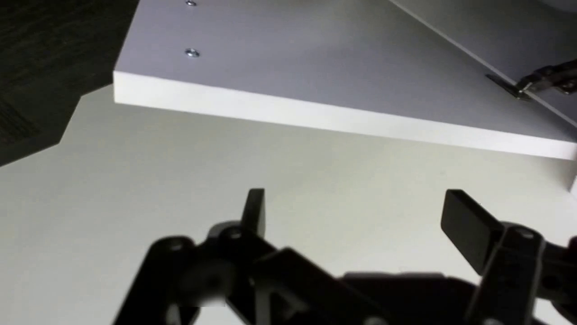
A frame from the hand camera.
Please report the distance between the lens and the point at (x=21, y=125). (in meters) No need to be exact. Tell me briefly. Seen from the camera, the point at (x=21, y=125) lies at a depth of 1.04 meters.
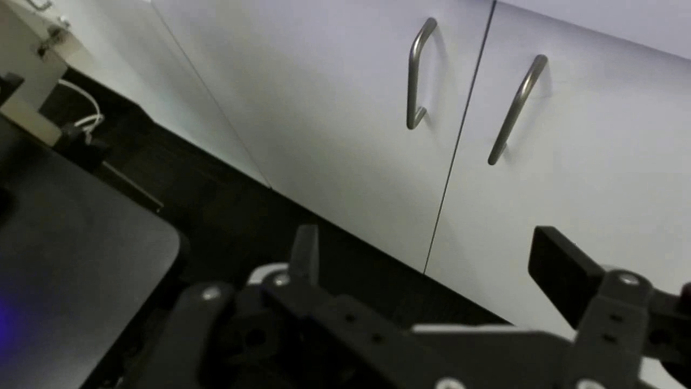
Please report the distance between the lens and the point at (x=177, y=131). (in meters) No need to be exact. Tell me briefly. Seen from the camera, the point at (x=177, y=131) lies at a depth of 1.21 meters.
